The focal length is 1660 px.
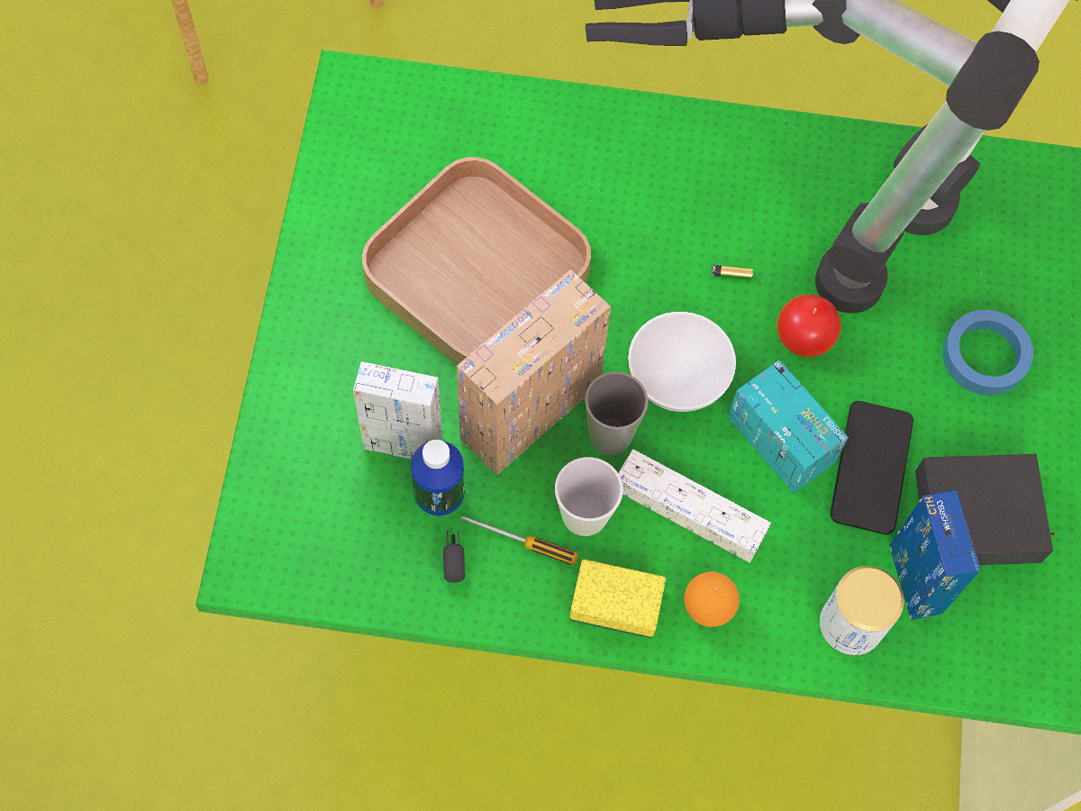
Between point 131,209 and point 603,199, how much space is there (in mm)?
1282

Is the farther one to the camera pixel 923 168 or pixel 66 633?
pixel 66 633

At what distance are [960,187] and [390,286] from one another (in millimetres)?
717

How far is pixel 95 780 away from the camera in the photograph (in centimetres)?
266.9

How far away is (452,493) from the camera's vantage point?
1896 millimetres

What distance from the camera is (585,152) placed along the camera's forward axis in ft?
7.061

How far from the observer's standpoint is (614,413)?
1.989 metres

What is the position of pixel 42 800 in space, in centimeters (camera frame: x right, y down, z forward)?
(-79.6, 63.2, 265.4)

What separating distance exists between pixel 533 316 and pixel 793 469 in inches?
14.33

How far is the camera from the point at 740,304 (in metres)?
2.071

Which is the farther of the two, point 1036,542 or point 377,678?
point 377,678

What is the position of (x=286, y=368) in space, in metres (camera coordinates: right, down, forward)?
(-0.309, -0.046, 2.019)

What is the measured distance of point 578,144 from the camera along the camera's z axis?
2.157 m

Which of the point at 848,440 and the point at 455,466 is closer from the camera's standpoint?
the point at 455,466

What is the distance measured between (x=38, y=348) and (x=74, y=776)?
77.5cm

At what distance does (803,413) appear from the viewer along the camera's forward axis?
192.4 centimetres

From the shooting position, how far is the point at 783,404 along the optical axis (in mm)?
1928
